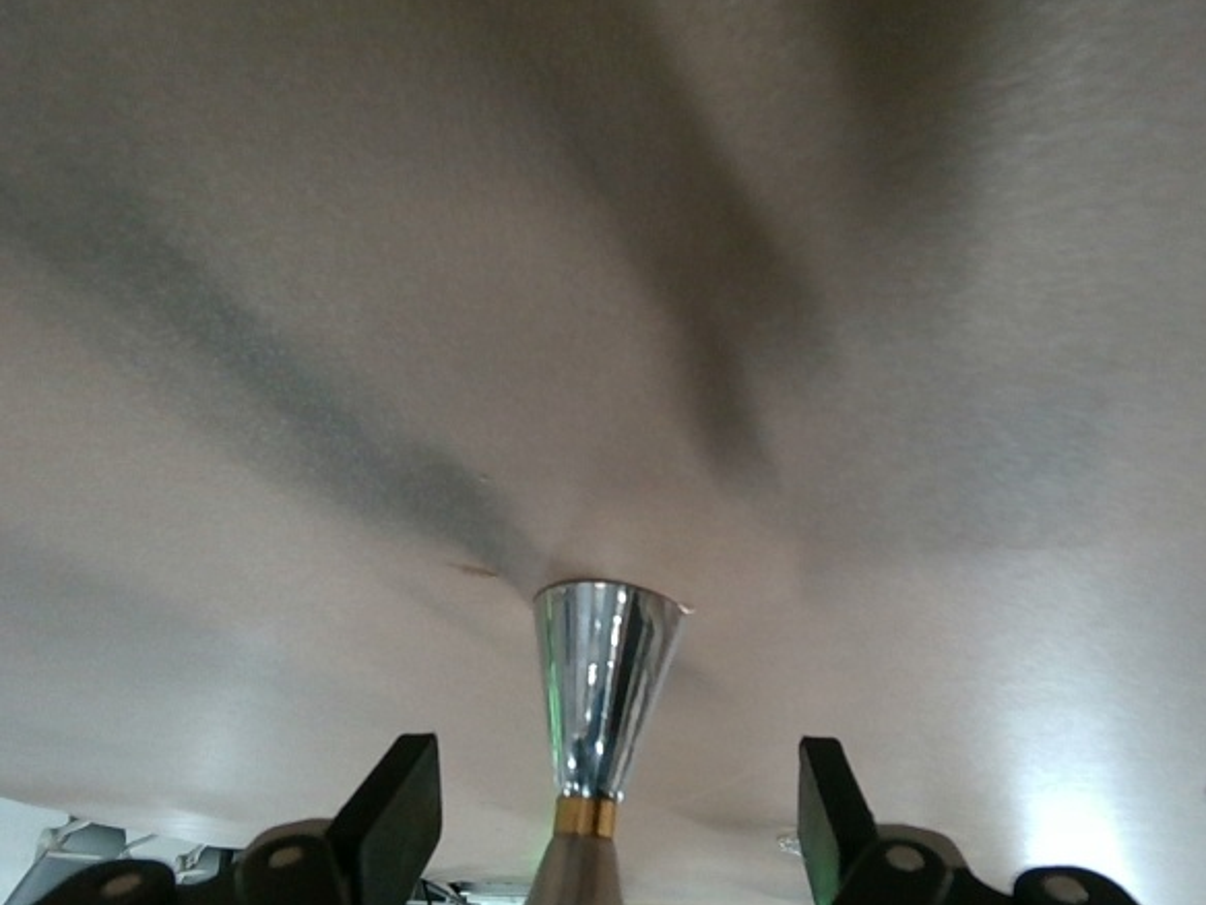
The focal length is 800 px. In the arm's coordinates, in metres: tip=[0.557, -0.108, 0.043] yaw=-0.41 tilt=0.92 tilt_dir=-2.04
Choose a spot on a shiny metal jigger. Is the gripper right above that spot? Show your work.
Shiny metal jigger: at (601, 664)
Where the gripper would land: (637, 567)
Gap right in the picture ~ -0.008 m
Gap up in the picture ~ -0.019 m
Picture right, in the arm's axes = (cos(yaw), sin(yaw)) = (cos(-0.41), sin(-0.41)) = (0.917, -0.399)
Picture up, in the arm's axes = (-sin(yaw), cos(yaw)) = (0.399, 0.917)
Move = gap right * picture right + gap up * picture up = -0.008 * (0.917, -0.399) + (-0.019) * (0.399, 0.917) = (-0.015, -0.014) m
New position = tip + move = (0.557, -0.108) + (-0.015, -0.014) = (0.542, -0.122) m
Distance to move = sqrt((-0.015)**2 + (-0.014)**2) = 0.021 m
Lined up (within 0.02 m)? 0.021 >= 0.02, so no
